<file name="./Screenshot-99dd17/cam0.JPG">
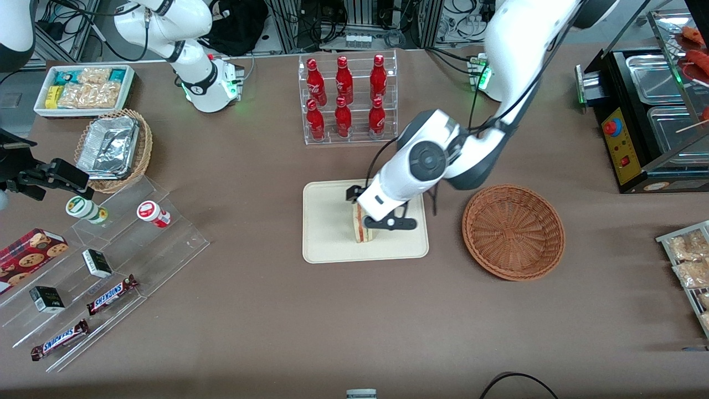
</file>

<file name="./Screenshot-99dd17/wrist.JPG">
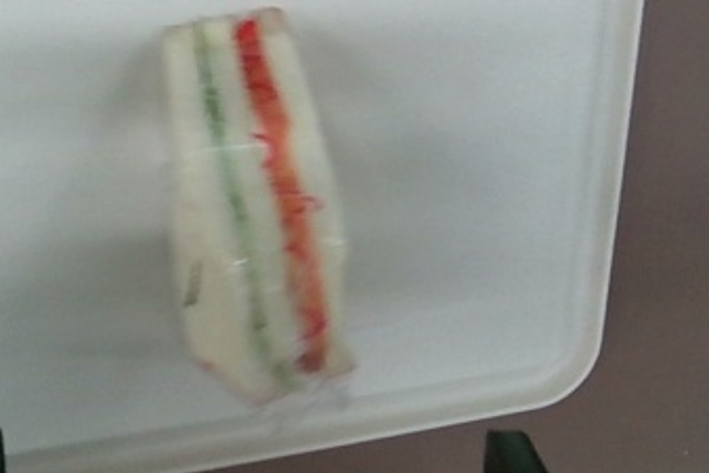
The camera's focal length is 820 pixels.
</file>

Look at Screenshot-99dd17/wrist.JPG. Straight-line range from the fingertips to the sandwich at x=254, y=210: 5.3 in.
